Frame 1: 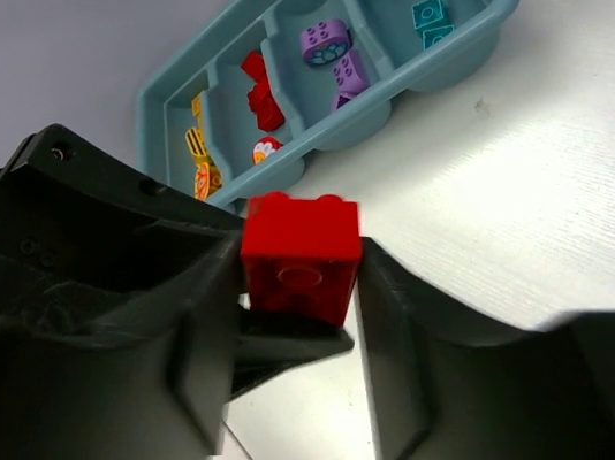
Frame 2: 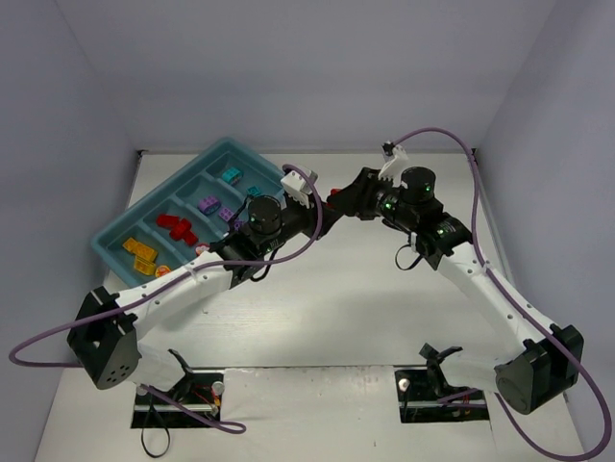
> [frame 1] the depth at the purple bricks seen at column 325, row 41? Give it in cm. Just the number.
55.0
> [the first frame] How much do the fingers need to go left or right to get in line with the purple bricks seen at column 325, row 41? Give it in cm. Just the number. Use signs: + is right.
3.0
